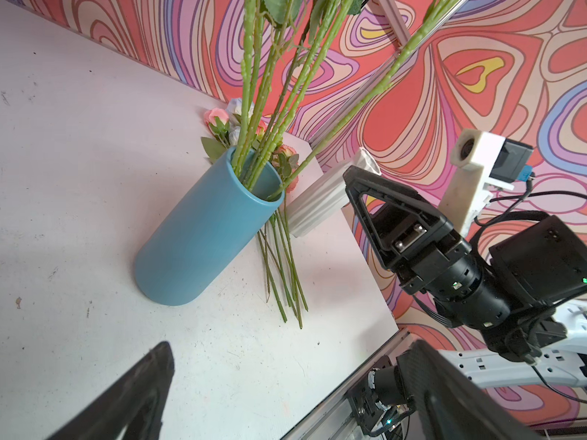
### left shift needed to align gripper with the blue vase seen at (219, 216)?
Yes.

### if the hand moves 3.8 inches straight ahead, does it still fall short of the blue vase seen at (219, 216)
Yes.

